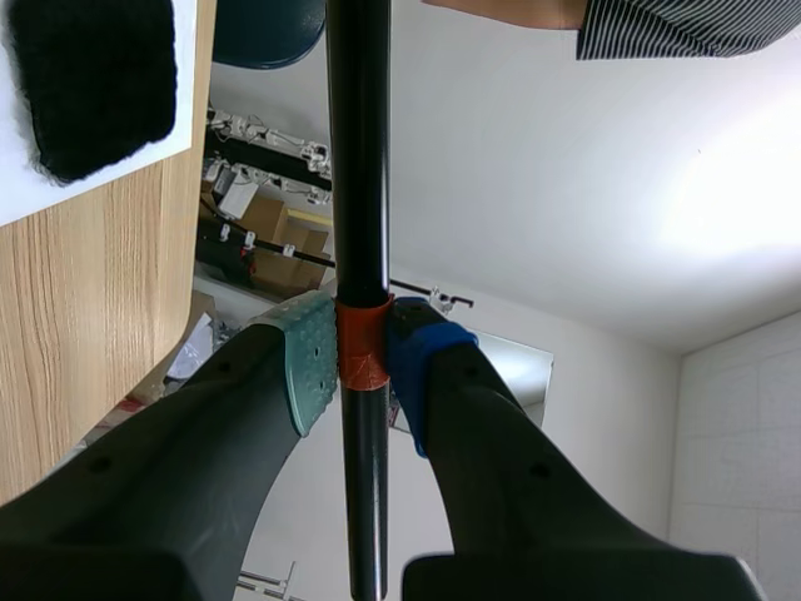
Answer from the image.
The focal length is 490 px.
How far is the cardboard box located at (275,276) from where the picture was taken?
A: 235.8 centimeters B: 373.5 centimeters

A

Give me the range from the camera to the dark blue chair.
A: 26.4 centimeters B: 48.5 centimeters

B

